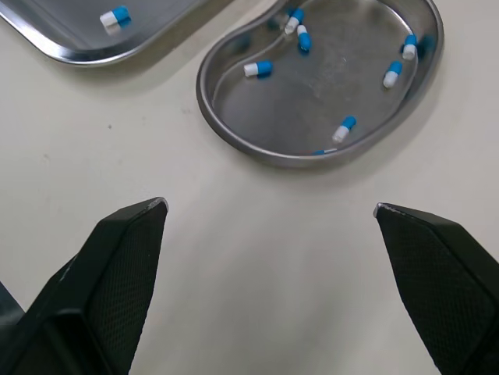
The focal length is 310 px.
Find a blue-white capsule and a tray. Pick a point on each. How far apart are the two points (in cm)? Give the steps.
Blue-white capsule: at (394, 72), depth ~ 20.1 cm
Tray: at (281, 117), depth ~ 19.7 cm
Difference in the image plane ~ 8.2 cm
Depth difference = 20.1 - 19.7 = 0.4 cm
Straight-line distance = sqrt(difference in the image plane**2 + depth difference**2) = sqrt(8.2**2 + 0.4**2) = 8.2 cm
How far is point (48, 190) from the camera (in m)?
0.181
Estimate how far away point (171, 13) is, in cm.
21.9
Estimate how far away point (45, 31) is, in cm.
20.0
